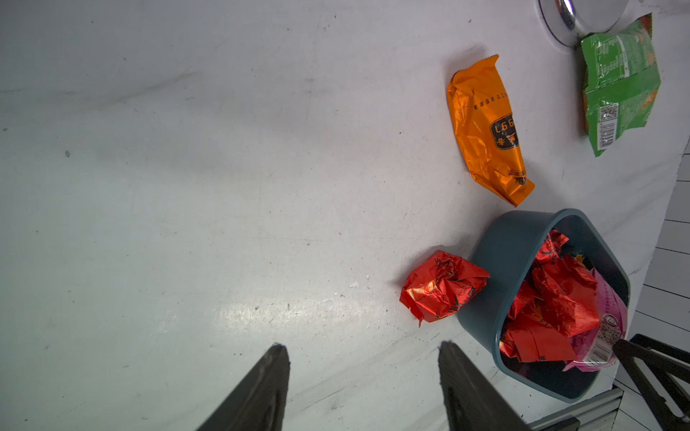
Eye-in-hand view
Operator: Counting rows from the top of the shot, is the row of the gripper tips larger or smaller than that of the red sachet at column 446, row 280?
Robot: The row number is larger for the gripper tips.
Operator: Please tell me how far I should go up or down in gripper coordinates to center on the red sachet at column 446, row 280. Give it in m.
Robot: The TCP, moving up or down in the tool frame to center on the red sachet at column 446, row 280, needs to go 0.069 meters down.
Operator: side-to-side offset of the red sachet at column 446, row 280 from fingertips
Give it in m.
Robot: The arm's lateral step to align the jaws with the red sachet at column 446, row 280 is 0.092 meters right.
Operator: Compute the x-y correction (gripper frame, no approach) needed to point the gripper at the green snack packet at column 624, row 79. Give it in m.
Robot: To center the green snack packet at column 624, row 79 on the tool axis, the gripper moves 0.288 meters right and 0.092 meters up.
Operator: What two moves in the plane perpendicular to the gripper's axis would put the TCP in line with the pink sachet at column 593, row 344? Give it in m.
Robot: In the gripper's frame, pointing the fingers straight at the pink sachet at column 593, row 344 calls for a shift of 0.255 meters right and 0.141 meters down.
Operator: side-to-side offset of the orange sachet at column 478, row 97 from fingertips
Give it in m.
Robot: The arm's lateral step to align the jaws with the orange sachet at column 478, row 97 is 0.110 meters right.
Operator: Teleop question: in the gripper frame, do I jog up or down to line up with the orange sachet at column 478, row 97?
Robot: In gripper coordinates, pointing straight at the orange sachet at column 478, row 97 requires the gripper to move up.
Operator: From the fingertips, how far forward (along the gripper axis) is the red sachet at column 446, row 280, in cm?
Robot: The forward offset of the red sachet at column 446, row 280 from the gripper's fingertips along the approach axis is 11.7 centimeters.
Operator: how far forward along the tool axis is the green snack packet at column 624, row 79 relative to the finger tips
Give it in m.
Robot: Depth-wise, along the approach, the green snack packet at column 624, row 79 lies in front of the fingers by 0.223 meters.
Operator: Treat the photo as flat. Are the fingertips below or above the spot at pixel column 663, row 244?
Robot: In the photo, the fingertips are below the spot at pixel column 663, row 244.
